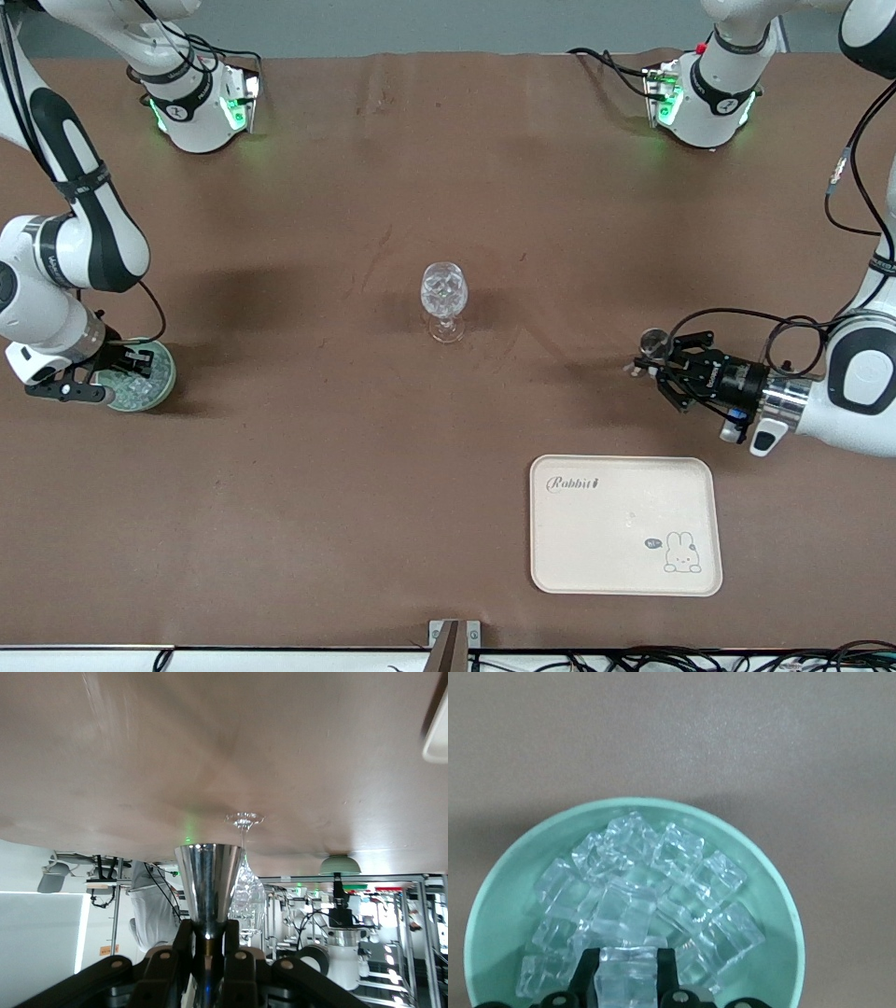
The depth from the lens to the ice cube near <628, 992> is 153 millimeters.
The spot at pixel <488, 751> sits 181 millimeters from the camera.
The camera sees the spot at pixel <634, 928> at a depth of 170 millimeters.
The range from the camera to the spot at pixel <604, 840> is 162 millimeters.
